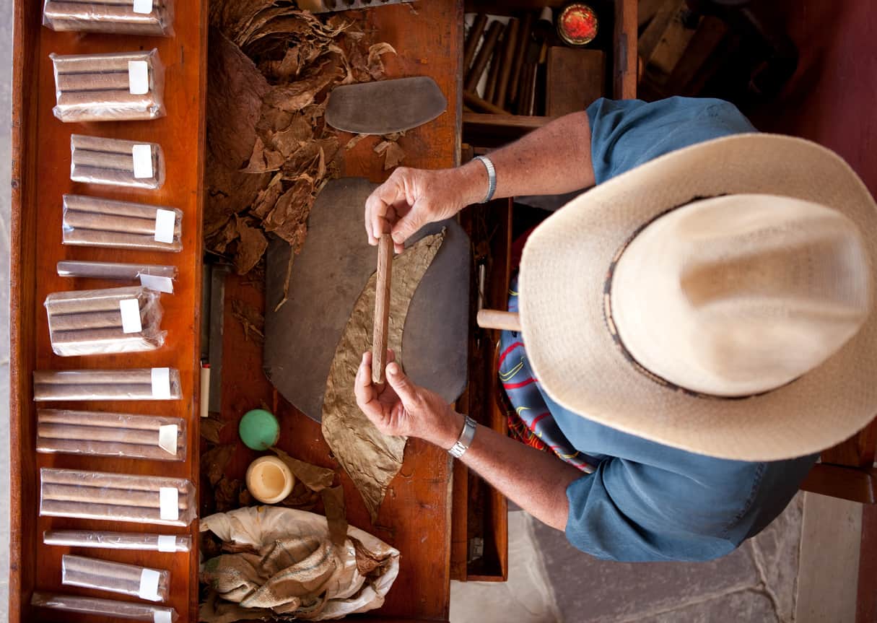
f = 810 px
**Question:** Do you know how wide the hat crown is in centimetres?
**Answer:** 14.8

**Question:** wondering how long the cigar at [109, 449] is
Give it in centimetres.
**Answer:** 16.7

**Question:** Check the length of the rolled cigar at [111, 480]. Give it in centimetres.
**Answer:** 16.9

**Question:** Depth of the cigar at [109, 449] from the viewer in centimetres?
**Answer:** 91.3

